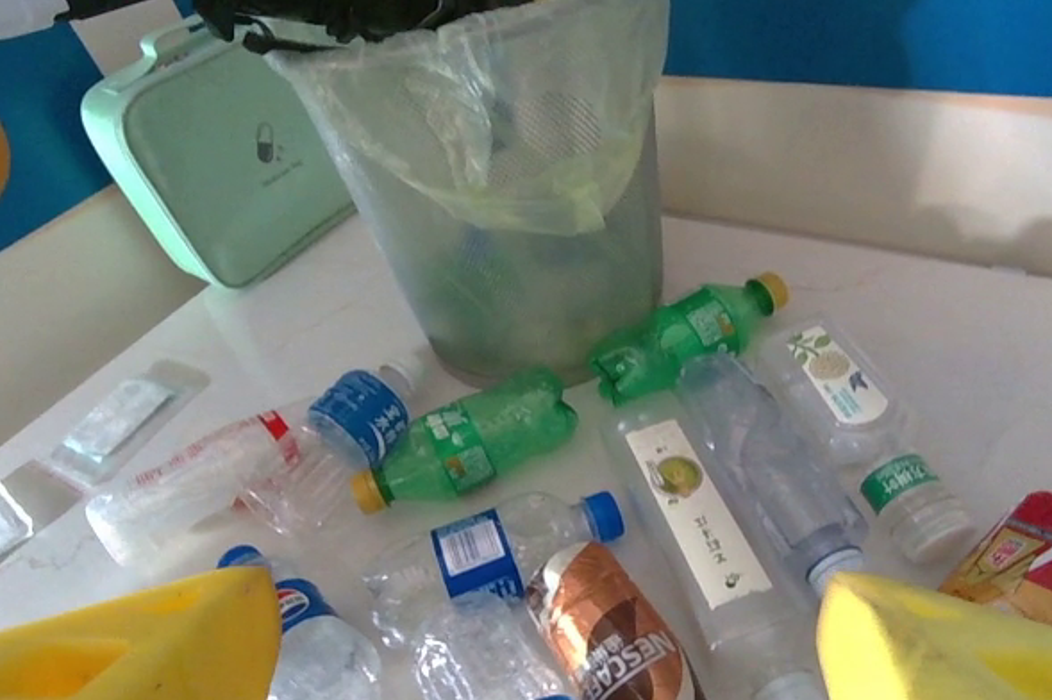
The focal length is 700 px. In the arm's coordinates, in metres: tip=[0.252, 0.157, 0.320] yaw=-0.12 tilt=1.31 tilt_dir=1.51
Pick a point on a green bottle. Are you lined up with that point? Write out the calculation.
Green bottle: at (481, 434)
Spot straight below the gripper: below the picture
Error right in the picture ≈ -0.095 m
Error up in the picture ≈ 0.263 m
Picture right, in the arm's axes = (cos(yaw), sin(yaw)) = (cos(-0.12), sin(-0.12)) = (0.993, -0.120)
Picture up, in the arm's axes = (-sin(yaw), cos(yaw)) = (0.120, 0.993)
Move = error right × picture right + error up × picture up = -0.095 × (0.993, -0.120) + 0.263 × (0.120, 0.993) = (-0.063, 0.273) m
Target = tip + move = (0.252, 0.157) + (-0.063, 0.273) = (0.189, 0.430) m
Length of the move = √((-0.063)² + 0.273²) = 0.280 m
Lined up (within 0.02 m)? 0.280 ≥ 0.02, so no
